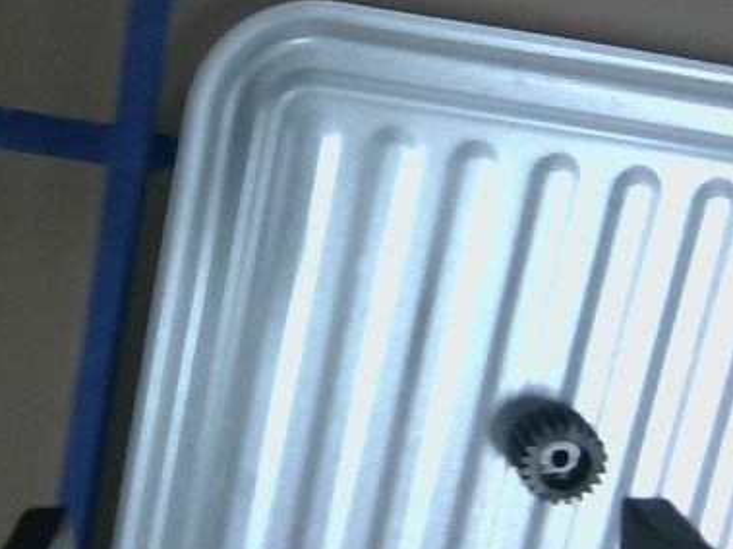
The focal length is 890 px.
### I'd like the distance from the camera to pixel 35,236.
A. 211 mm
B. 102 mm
A

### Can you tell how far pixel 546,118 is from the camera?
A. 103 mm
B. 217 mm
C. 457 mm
B

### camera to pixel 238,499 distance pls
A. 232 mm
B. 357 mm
A

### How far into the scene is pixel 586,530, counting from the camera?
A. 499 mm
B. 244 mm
B

